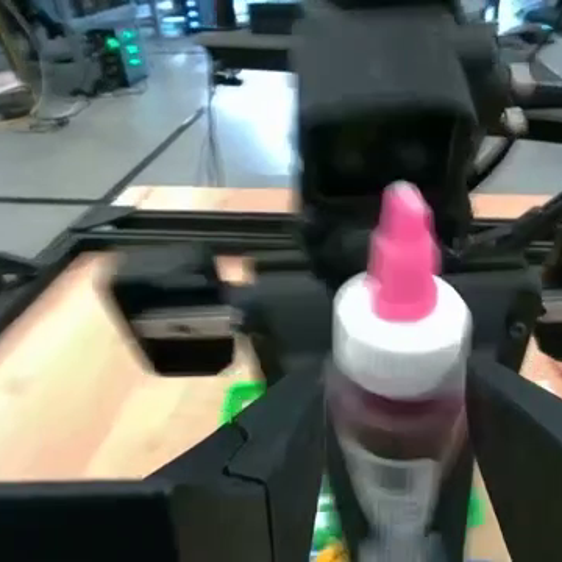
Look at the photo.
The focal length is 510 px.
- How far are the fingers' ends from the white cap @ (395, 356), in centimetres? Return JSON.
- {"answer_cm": 1.5}
